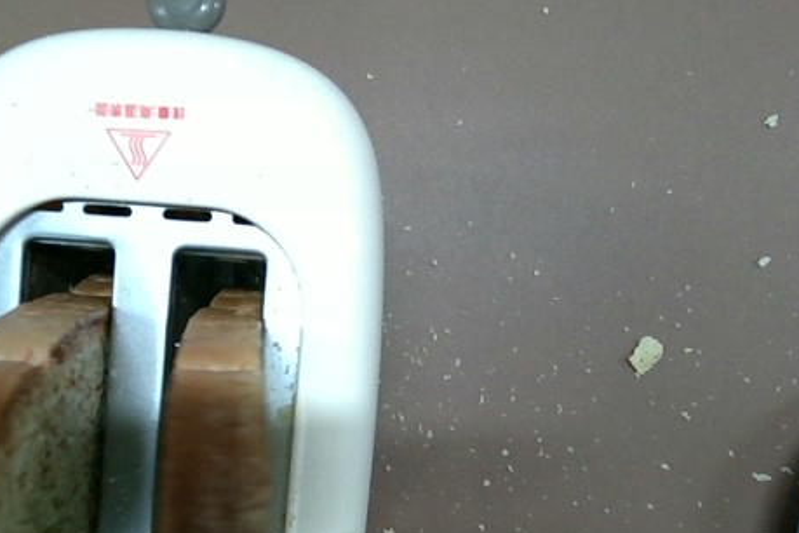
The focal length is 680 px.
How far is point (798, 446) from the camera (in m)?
0.332
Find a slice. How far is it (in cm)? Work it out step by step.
Position in the image: (213, 474)
Edge pixels: (157, 513), (268, 514)
Apparent size = sqrt((268 - 157)^2 + (514 - 513)^2) = 111 px
Physical size: about 2.0 cm
Distance from the camera = focal length * physical size / apparent size = 680 * 2.0 / 111 = 12.3 cm
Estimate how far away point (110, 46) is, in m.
0.181
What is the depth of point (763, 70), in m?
0.331
